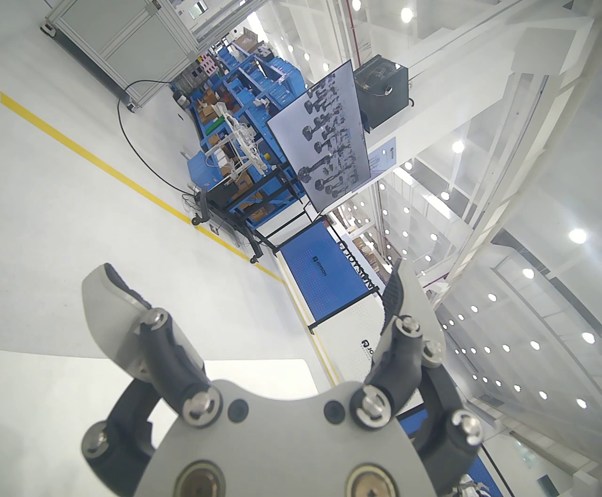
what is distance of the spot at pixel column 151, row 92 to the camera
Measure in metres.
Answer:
Approx. 2.17 metres.
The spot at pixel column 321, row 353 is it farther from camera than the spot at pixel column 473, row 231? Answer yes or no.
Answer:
No.
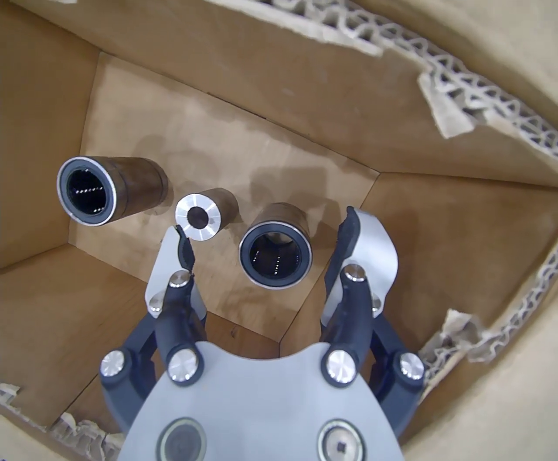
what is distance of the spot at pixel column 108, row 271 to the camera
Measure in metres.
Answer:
Approx. 0.23 metres.
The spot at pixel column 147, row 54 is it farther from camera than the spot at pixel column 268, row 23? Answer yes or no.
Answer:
Yes.
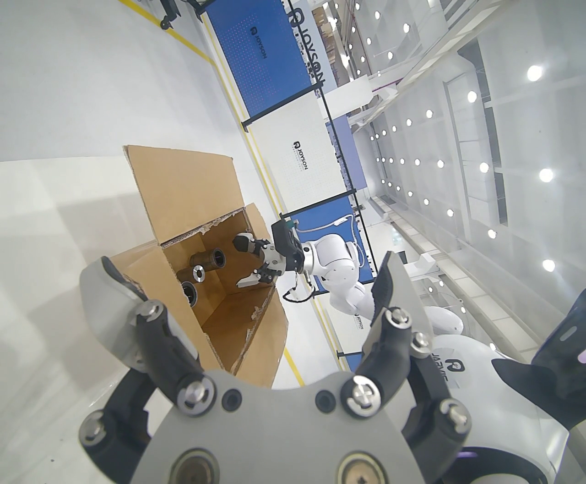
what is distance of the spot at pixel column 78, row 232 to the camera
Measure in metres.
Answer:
Approx. 0.33 metres.
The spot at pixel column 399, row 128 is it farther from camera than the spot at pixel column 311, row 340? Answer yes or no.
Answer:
Yes.
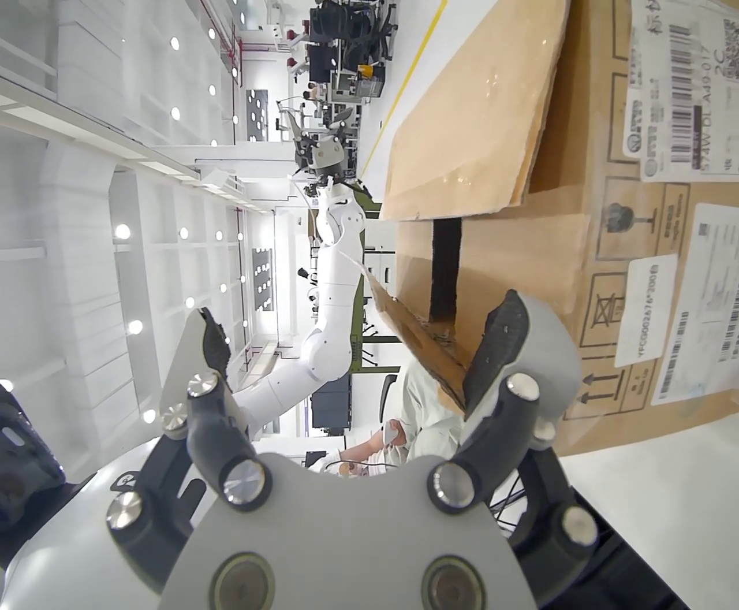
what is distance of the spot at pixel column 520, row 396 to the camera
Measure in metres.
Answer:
Approx. 0.07 metres.
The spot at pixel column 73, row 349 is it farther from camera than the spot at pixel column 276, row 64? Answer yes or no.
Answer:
No.
